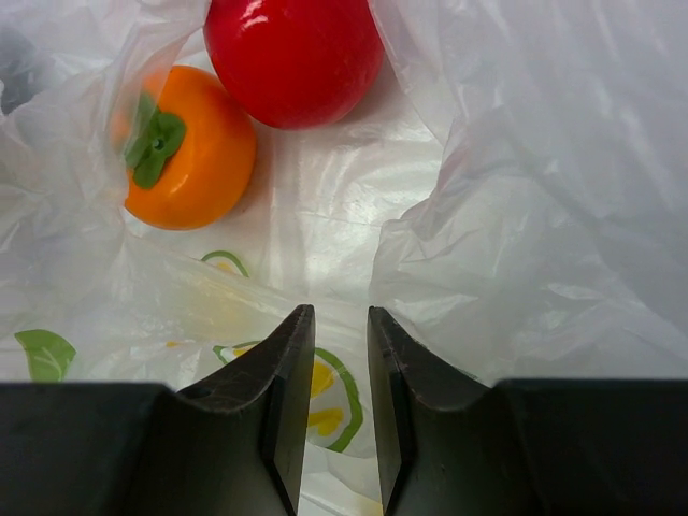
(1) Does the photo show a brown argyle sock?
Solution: no
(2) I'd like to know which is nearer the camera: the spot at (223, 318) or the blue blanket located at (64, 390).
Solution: not in view
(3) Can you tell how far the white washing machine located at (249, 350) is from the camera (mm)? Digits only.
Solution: not in view
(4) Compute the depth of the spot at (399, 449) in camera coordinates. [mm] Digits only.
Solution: 69
